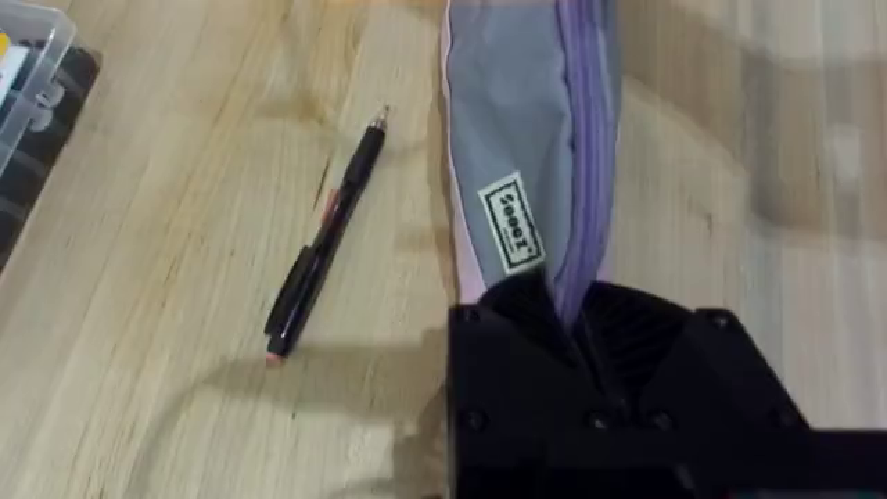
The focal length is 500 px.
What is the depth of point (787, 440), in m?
0.10
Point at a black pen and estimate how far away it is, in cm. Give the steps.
Location: (326, 243)
Opposite edges: (270, 355), (384, 108)
Size in the image = √((384 - 270)² + (355 - 108)²) = 272 px
Actual size ≈ 14.6 cm
Distance = focal length · actual size / size in the image = 500 · 14.6 / 272 = 26.8 cm
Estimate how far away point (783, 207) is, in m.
0.28
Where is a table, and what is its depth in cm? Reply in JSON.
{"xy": [167, 277], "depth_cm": 24.7}
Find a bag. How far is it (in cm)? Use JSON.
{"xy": [520, 153], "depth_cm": 20.3}
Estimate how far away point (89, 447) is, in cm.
22.2
